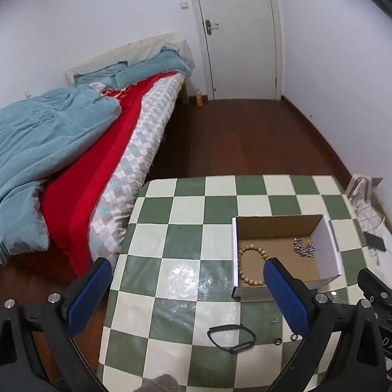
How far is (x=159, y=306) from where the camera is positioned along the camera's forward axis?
27.5cm

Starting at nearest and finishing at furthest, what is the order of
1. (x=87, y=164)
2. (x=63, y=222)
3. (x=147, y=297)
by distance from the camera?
(x=147, y=297)
(x=63, y=222)
(x=87, y=164)

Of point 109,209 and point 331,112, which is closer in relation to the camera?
point 109,209

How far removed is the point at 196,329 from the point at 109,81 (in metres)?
2.112

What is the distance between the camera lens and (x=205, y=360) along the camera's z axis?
20.4 cm

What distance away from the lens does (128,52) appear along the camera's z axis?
149.9 centimetres

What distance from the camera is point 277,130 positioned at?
4.688ft

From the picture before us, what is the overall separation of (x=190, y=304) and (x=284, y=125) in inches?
67.20

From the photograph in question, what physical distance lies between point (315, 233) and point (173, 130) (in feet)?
4.909

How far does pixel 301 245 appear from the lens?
317 millimetres

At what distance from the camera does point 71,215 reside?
1.220ft

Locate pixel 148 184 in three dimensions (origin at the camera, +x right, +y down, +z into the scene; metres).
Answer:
(-0.125, -0.032, 0.484)

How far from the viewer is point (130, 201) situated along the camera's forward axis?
1.607 ft

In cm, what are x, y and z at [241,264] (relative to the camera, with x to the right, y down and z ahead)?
(8.4, 12.2, 31.3)

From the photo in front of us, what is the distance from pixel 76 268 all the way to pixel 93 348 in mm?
506

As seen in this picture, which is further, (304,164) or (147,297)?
(304,164)

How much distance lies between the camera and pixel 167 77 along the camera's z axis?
4.304 ft
